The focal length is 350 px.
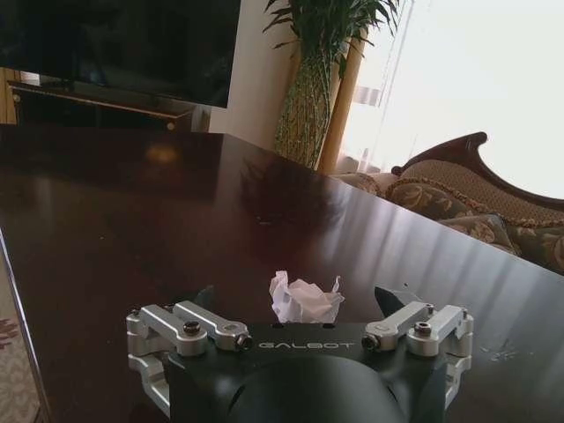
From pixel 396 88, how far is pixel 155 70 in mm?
1576

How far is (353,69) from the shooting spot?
247.1 centimetres

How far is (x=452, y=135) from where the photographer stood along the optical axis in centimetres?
208.0

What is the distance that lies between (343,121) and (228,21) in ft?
3.44

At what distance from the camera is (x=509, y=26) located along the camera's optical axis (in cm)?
182.5

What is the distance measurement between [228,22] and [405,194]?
4.937ft

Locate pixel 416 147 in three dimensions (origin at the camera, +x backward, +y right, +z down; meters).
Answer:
(-2.265, 0.905, -0.437)

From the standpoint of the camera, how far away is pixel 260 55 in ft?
8.40

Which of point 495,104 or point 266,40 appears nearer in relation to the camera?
point 495,104

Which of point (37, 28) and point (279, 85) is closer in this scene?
point (37, 28)

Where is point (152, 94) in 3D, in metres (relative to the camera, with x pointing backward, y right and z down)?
(-2.210, -0.808, -0.767)

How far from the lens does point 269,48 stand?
8.449ft

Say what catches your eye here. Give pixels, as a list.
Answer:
- crumpled white paper wad (304, 300)

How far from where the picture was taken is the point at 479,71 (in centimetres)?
194.7

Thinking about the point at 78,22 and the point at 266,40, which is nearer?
the point at 78,22

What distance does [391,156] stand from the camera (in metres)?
2.41

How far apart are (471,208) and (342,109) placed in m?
1.46

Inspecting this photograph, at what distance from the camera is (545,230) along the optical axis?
3.896ft
